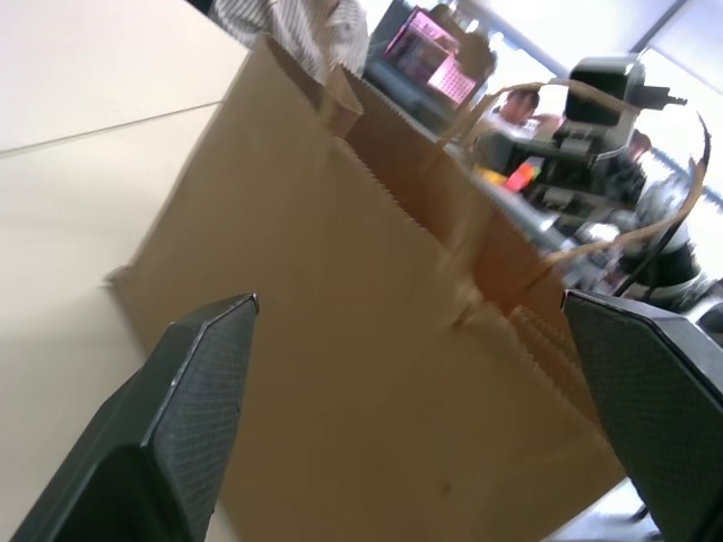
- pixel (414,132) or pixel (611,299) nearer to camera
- Pixel (611,299).
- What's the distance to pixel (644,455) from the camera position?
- About 74 mm.
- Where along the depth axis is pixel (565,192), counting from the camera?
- About 342 mm.
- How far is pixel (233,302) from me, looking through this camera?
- About 89 mm.
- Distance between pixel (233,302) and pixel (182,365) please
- About 26 mm.
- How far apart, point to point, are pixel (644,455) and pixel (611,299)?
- About 29 mm.
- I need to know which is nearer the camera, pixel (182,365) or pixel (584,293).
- Pixel (182,365).
